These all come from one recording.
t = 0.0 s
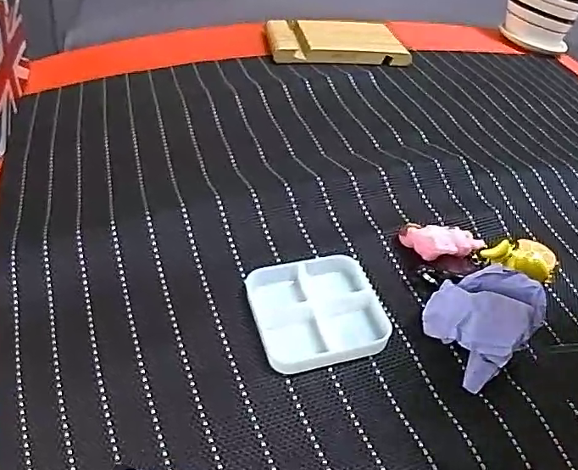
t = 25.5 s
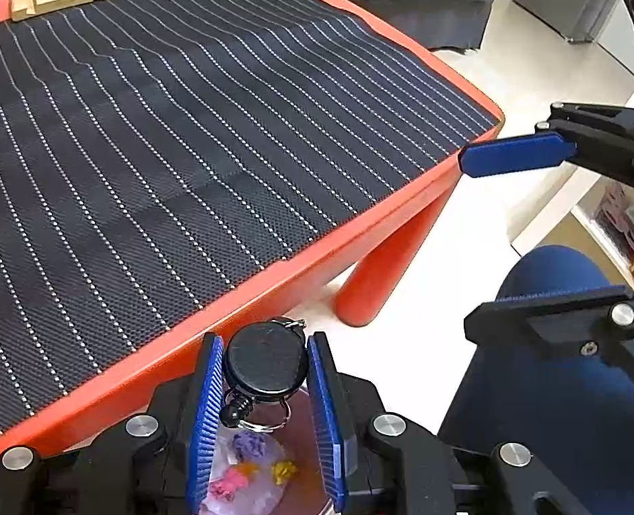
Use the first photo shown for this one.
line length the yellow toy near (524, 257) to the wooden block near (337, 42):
29.6 centimetres.
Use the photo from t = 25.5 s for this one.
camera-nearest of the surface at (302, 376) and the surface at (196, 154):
The surface at (302, 376).
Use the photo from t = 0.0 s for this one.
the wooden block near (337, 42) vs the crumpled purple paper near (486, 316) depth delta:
25.9 centimetres.
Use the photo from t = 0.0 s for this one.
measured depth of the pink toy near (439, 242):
25.9 centimetres.
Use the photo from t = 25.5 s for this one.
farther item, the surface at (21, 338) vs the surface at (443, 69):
The surface at (443, 69).
